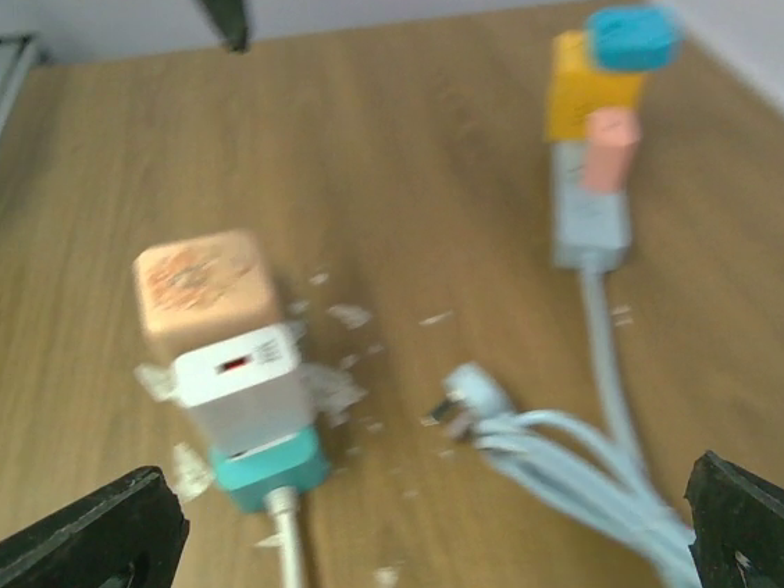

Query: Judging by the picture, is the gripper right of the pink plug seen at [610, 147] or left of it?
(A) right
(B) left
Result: B
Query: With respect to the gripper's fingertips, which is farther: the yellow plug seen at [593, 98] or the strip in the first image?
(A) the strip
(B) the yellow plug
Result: B
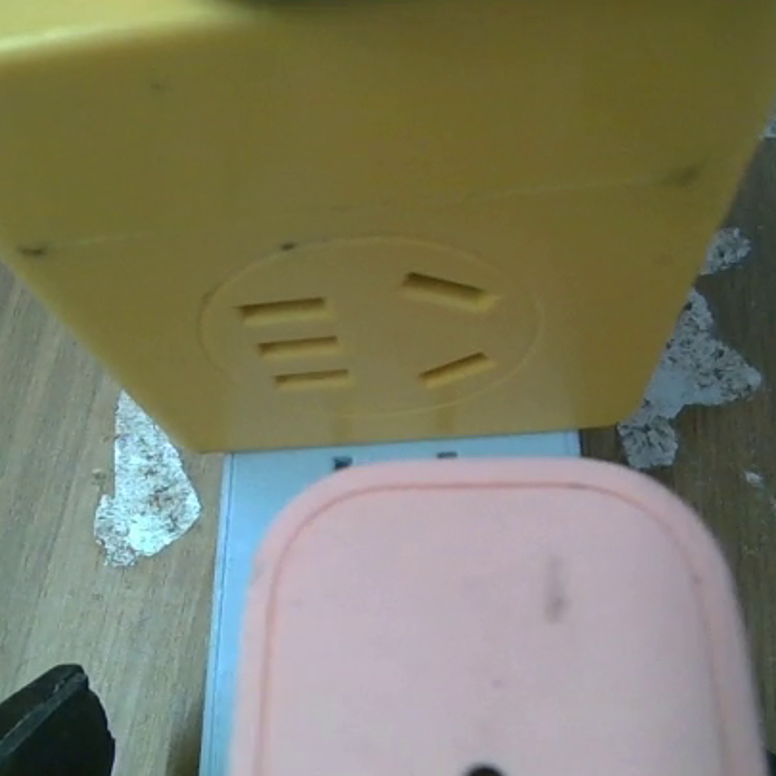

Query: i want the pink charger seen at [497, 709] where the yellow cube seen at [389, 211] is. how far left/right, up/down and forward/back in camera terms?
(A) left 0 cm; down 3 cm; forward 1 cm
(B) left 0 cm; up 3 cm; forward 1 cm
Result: B
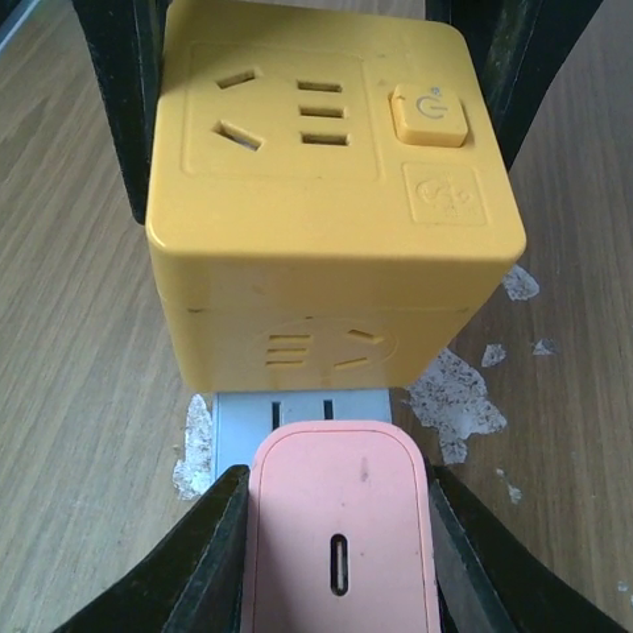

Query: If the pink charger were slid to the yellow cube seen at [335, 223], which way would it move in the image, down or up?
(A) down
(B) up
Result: B
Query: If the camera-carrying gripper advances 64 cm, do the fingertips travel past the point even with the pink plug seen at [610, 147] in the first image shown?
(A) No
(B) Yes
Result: B
